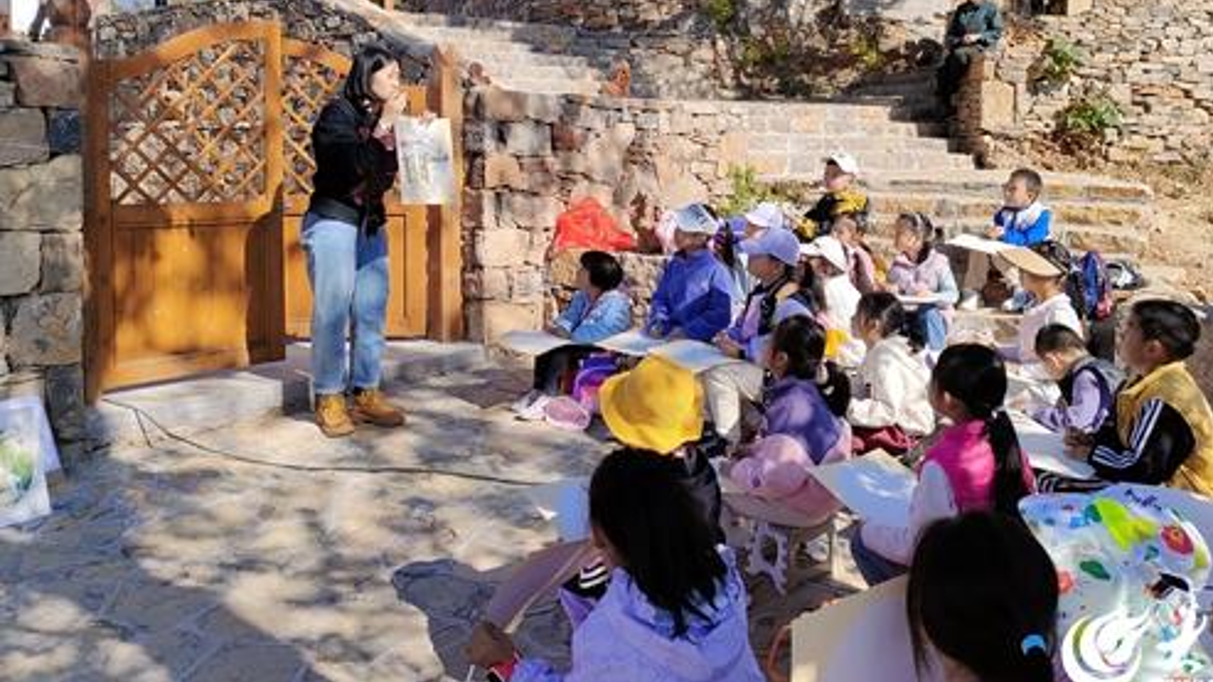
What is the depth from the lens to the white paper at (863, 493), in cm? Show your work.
Edges: (813, 476), (914, 476)
Actual size parallel to the image plane ≈ 30.8 cm
Size in the image = 914 − 813 = 101 px
Focal length ≈ 990 px
Depth = focal length × actual size ÷ size in the image = 990 × 30.8 ÷ 101 = 301.9 cm
